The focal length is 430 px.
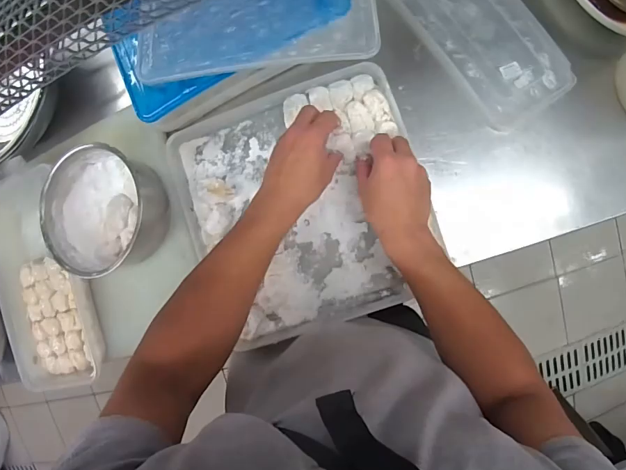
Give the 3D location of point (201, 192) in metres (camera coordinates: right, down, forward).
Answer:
(-0.144, -0.056, 0.541)

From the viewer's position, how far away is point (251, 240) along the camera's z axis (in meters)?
0.416

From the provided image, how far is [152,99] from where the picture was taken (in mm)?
497

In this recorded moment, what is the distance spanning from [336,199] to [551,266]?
109.9cm

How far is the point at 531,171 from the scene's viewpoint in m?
0.529

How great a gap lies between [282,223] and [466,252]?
253mm

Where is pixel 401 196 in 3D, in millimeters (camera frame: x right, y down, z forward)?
(92, -41, 442)

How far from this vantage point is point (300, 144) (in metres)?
0.449

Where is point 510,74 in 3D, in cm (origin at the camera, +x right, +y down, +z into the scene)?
(27.3, -22.6, 52.3)

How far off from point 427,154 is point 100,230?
1.440 ft

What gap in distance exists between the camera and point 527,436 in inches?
11.34

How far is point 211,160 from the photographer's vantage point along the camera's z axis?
1.858ft

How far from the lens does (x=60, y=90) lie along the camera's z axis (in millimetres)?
570

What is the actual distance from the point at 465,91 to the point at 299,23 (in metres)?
0.237

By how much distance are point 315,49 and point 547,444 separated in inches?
18.09

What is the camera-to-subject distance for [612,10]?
486 millimetres

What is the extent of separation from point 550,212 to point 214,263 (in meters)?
0.446

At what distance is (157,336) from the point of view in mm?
360
